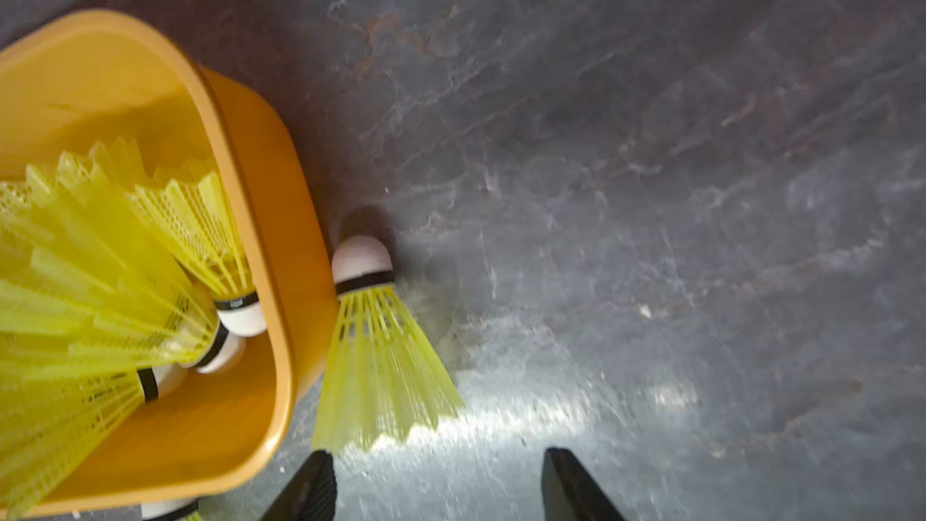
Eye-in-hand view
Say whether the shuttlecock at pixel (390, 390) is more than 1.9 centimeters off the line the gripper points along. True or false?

True

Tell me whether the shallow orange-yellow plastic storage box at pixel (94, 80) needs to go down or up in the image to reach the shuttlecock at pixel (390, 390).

Down

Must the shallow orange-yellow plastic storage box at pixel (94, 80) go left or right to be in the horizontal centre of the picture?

Right

